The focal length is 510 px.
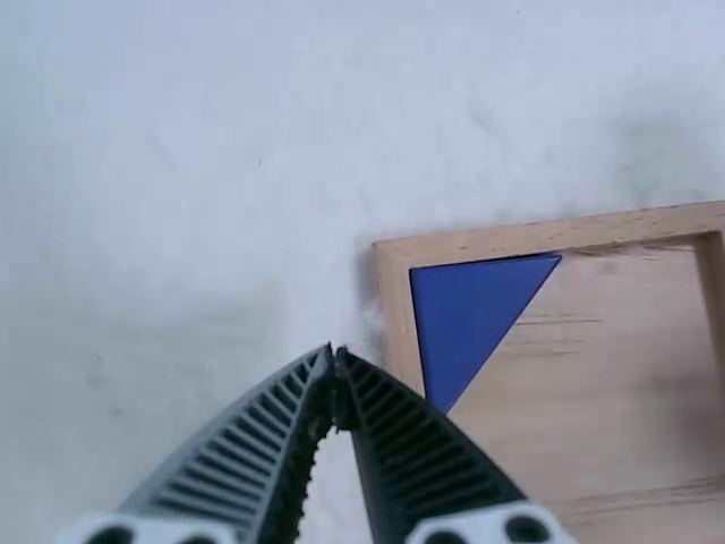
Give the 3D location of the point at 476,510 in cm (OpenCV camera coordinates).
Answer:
(2.0, 3.8, 8.0)

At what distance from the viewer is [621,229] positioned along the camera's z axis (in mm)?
152

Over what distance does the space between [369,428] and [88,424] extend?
0.288ft

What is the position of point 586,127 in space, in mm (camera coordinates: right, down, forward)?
(72, -42, 157)

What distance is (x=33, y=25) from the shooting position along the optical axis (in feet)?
0.500

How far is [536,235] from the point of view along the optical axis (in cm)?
15.0

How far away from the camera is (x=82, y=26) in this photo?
0.153 metres

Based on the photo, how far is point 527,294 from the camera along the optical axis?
0.145 m

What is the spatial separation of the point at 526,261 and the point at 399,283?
0.037 m

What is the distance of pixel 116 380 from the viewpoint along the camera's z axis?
0.144m

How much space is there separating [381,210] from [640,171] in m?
0.080

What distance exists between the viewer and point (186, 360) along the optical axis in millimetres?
145

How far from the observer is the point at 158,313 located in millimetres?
146

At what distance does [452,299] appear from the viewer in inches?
5.57

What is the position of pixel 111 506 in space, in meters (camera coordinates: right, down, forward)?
(-0.065, 0.065, 0.141)

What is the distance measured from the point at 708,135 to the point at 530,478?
0.117m

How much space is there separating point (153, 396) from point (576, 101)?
0.497 ft
